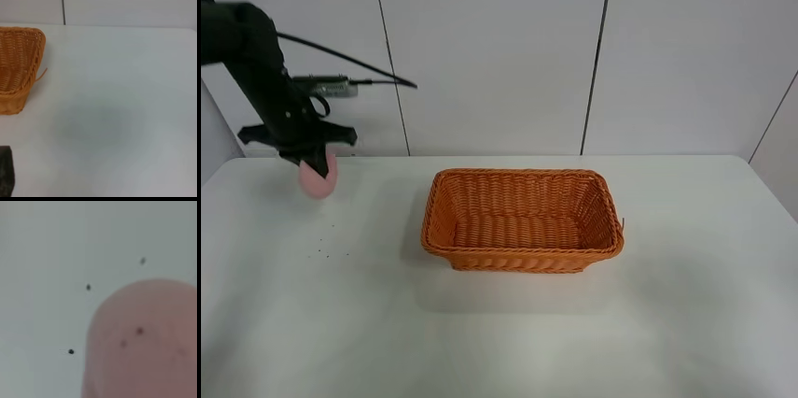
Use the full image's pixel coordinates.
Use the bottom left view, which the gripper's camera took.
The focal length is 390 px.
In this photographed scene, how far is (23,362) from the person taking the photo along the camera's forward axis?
0.871 ft

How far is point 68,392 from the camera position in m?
0.269

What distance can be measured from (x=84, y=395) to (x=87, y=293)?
0.227 ft

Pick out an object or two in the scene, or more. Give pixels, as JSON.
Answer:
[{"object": "peach", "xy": [162, 372]}]

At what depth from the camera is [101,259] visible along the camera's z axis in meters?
0.241

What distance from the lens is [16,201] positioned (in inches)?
9.21

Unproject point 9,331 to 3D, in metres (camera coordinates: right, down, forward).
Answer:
(-0.056, 0.020, 0.260)

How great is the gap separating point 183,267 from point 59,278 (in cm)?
7.7

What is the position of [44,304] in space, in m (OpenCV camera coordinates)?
(-0.034, 0.003, 0.253)

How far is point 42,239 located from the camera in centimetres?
24.0

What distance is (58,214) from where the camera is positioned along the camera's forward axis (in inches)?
9.23

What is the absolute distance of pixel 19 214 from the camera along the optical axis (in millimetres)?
236

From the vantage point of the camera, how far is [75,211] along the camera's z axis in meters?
0.233

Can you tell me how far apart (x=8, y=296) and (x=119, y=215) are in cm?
8.5
